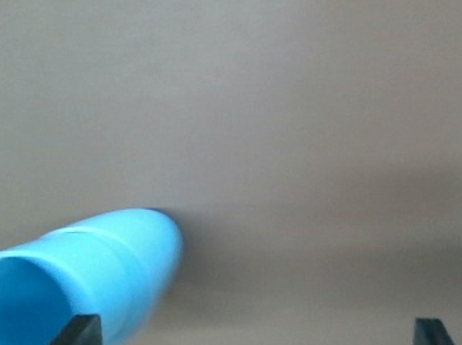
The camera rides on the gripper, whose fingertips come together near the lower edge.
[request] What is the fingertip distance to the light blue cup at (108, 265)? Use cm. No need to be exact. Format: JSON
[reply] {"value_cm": 17}
